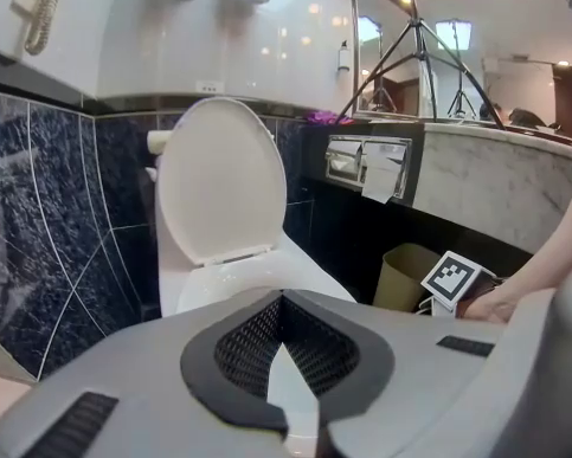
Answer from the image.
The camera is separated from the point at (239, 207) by 19.2 inches.
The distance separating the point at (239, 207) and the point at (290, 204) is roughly 16.9 inches.
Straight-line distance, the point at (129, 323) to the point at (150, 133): 27.6 inches.
